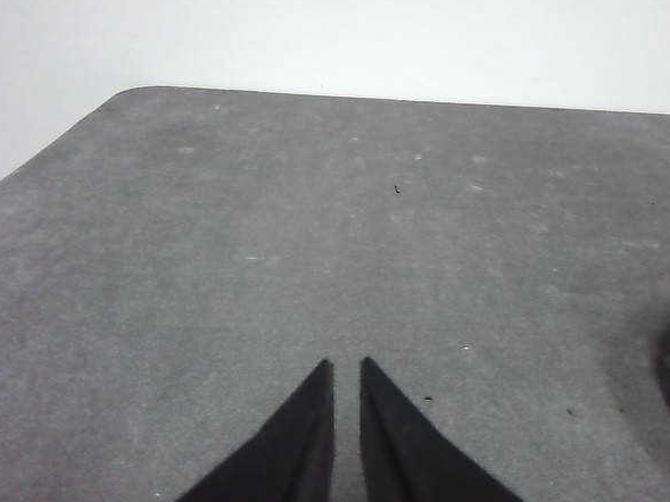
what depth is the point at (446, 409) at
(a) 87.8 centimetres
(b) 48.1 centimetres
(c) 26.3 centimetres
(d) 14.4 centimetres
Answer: (c) 26.3 centimetres
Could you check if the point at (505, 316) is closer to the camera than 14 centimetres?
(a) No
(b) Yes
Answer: (a) No
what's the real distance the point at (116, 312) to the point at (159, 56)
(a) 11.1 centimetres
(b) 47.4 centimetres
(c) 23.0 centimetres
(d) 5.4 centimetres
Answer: (b) 47.4 centimetres
